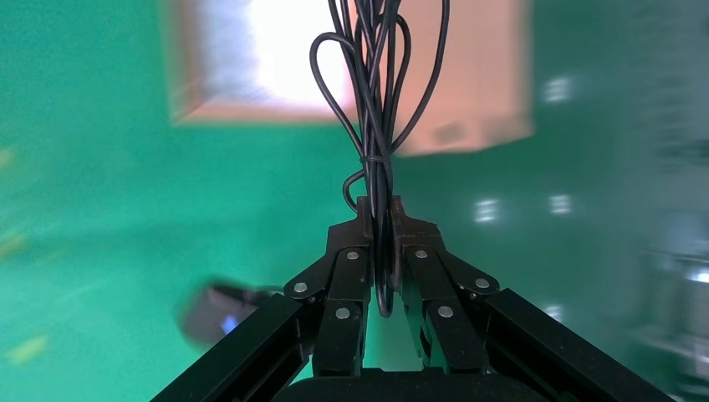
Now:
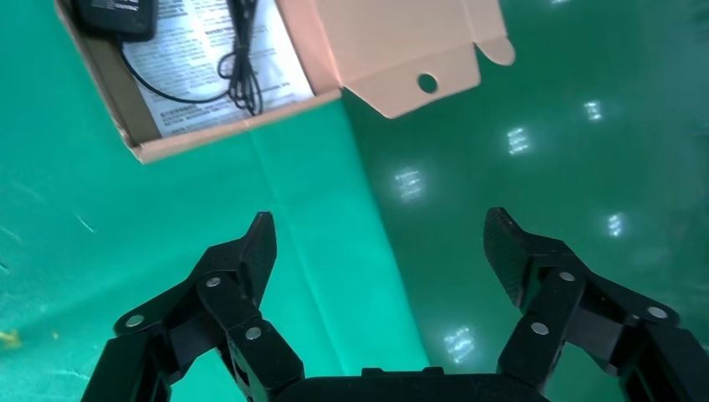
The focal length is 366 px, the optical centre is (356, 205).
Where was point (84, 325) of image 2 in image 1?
[169, 219]
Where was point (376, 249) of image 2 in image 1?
hidden
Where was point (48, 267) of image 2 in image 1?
[161, 150]
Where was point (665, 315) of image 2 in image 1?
on the gripper
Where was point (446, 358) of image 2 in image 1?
hidden
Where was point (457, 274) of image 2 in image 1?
hidden
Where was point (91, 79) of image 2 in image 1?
out of view
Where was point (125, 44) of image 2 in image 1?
out of view
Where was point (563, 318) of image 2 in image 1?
on the gripper
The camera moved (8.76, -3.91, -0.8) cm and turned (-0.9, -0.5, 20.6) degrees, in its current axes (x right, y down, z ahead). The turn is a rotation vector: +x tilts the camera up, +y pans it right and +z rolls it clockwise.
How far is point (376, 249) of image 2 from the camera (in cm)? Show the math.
Match in image 1: hidden, so can't triangulate
Depth by eye: about 41.5 cm
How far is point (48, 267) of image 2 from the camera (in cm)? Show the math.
Match in image 1: (161, 150)
Lens distortion: small
Without the rotation = (161, 150) rotated by (0.9, 0.5, -20.6) degrees = (157, 216)
Disparity in x = 157 - 48 = 109 px
Pixels from centre = 157 - 356 = -199 px
Depth = (focal length * move right - pixels from centre * move ahead) / disparity = (366 * 8.76 - (-199) * (-0.8)) / 109 = (3206.16 - 159.2) / 109 = 3046.96 / 109 = 28.0 cm
